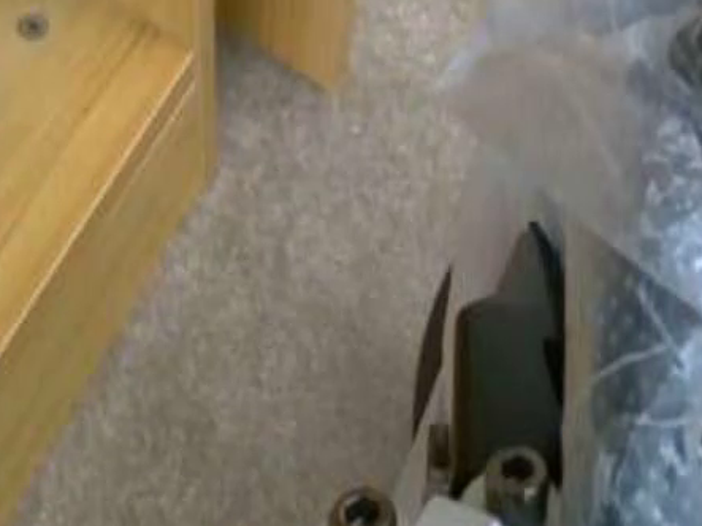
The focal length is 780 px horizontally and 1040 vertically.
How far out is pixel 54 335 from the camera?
0.387 meters

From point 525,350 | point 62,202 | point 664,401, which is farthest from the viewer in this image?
point 62,202

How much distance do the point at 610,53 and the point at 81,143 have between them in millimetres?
334

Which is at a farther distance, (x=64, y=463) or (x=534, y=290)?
(x=64, y=463)

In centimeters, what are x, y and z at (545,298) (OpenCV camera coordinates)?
(3.1, 0.4, 12.1)

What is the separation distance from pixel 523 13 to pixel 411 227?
39.4cm

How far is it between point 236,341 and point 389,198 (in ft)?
0.411

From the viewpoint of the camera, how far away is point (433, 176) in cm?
53.2

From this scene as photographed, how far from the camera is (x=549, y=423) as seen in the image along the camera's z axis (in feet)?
0.352

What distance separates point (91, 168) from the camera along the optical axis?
39.0 centimetres

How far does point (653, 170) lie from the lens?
97 millimetres

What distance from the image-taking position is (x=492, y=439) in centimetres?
10.8

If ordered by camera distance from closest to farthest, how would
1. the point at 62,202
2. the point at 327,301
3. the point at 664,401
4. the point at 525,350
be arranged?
the point at 664,401 < the point at 525,350 < the point at 62,202 < the point at 327,301

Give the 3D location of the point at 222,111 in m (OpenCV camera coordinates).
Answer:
(-0.081, -0.074, 0.528)

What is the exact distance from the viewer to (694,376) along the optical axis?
3.68 inches

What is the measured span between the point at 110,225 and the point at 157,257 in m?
0.068

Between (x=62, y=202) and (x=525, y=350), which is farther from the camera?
(x=62, y=202)

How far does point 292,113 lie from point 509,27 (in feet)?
1.386

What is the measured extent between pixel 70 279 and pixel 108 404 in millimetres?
77

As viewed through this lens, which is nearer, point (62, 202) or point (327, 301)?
point (62, 202)

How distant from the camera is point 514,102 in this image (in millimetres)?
118

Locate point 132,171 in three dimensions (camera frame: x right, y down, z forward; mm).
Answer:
(-105, -33, 407)

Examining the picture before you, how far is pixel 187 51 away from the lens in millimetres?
427
